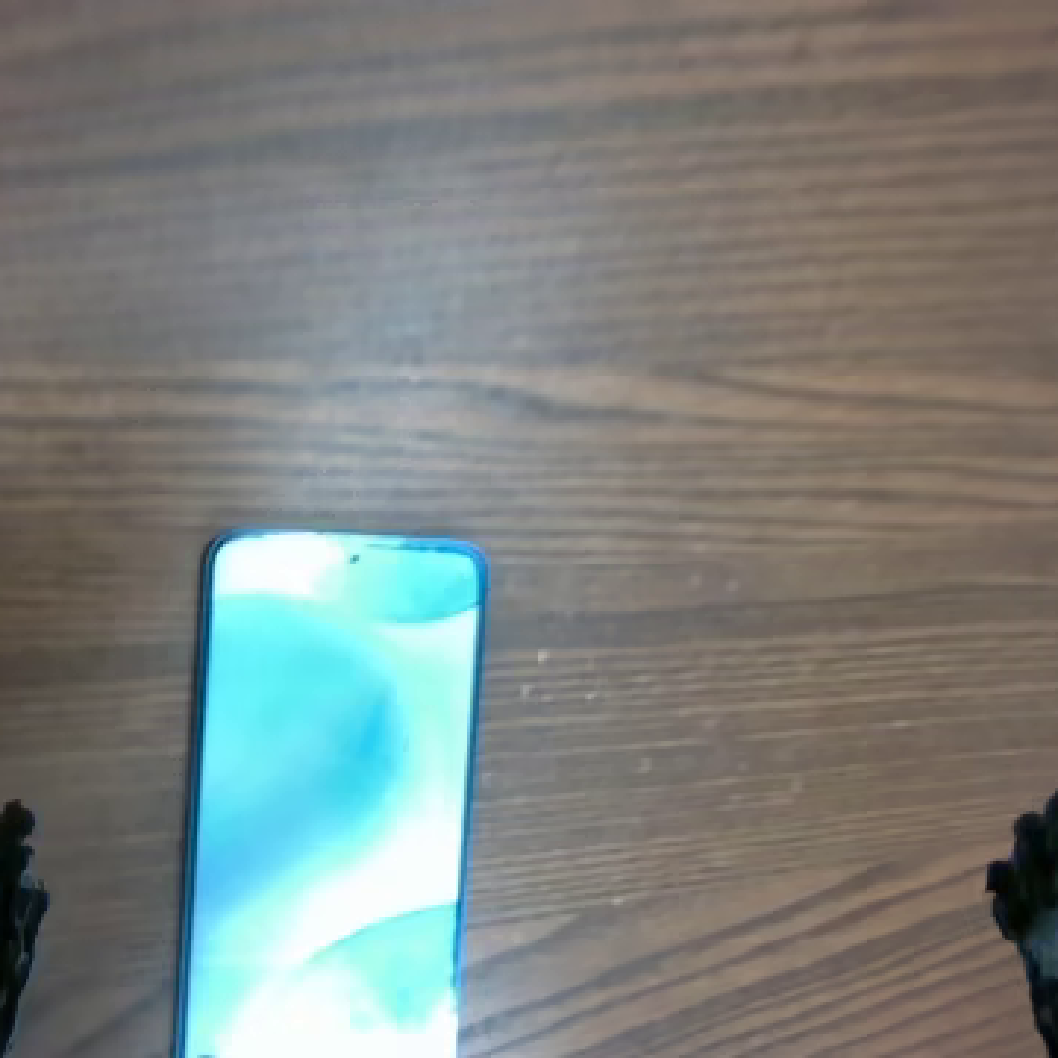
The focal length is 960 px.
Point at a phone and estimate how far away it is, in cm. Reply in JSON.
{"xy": [345, 612], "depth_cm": 25.7}
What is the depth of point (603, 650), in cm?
28.6
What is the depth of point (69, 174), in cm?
24.0
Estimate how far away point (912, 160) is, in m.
0.308
